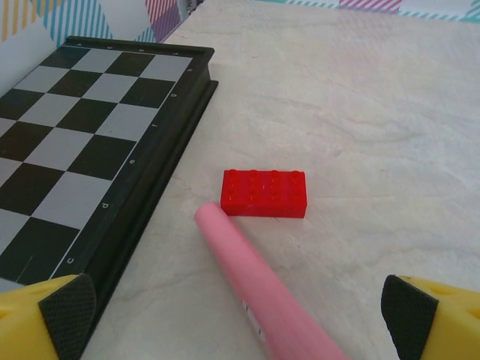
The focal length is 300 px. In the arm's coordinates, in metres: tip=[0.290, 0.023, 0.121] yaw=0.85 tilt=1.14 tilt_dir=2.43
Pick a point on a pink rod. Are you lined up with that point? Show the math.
Pink rod: at (262, 292)
Going straight down, the gripper lands at: (243, 351)
Gap right in the picture ≈ 0.012 m
Gap up in the picture ≈ 0.024 m
Picture right, in the arm's axes = (cos(yaw), sin(yaw)) = (cos(0.85), sin(0.85)) = (0.660, 0.751)
Picture up, in the arm's axes = (-sin(yaw), cos(yaw)) = (-0.751, 0.660)
Move = gap right · picture right + gap up · picture up = 0.012 · (0.660, 0.751) + 0.024 · (-0.751, 0.660) = (-0.010, 0.025) m
Target = tip + move = (0.290, 0.023) + (-0.010, 0.025) = (0.280, 0.048) m
Length of the move = √((-0.010)² + 0.025²) = 0.027 m
Lined up (within 0.02 m)? 0.027 ≥ 0.02, so no
